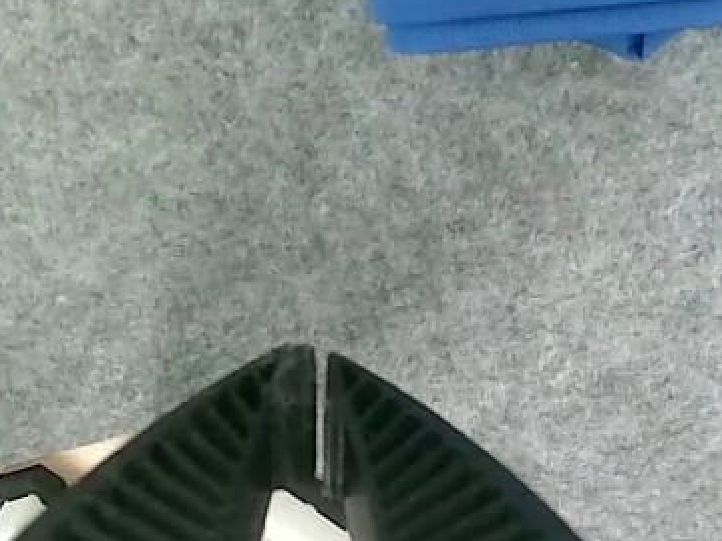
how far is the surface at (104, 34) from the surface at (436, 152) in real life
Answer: 8.0 cm.
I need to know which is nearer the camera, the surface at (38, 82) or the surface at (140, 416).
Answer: The surface at (38, 82).
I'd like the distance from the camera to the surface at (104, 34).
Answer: 20.0 cm.
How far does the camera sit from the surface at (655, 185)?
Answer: 21.3 cm.
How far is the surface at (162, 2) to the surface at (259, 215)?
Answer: 5.4 cm.
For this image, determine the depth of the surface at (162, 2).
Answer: 19.7 cm.
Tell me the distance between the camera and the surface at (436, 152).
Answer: 21.0 cm.
